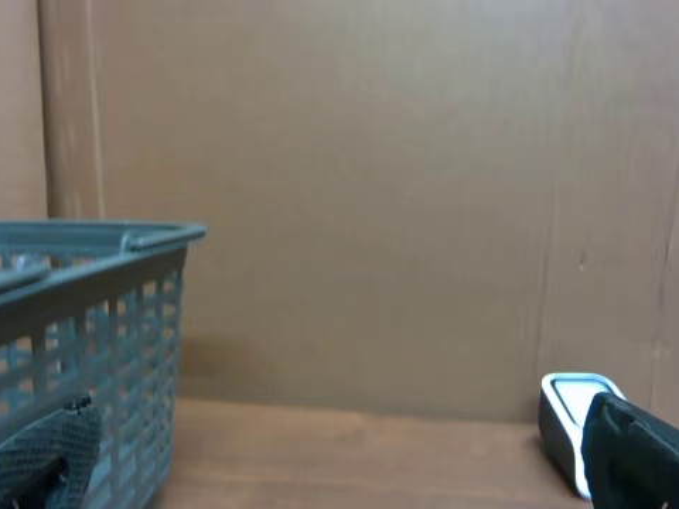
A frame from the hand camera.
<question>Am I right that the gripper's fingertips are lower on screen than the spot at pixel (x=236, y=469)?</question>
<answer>no</answer>
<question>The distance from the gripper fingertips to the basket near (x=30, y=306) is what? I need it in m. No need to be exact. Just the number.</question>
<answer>0.21</answer>
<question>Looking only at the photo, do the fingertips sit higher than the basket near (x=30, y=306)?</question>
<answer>no</answer>
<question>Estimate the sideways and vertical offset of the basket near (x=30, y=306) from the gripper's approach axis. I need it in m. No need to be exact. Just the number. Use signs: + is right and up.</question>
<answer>(-0.16, -0.05)</answer>
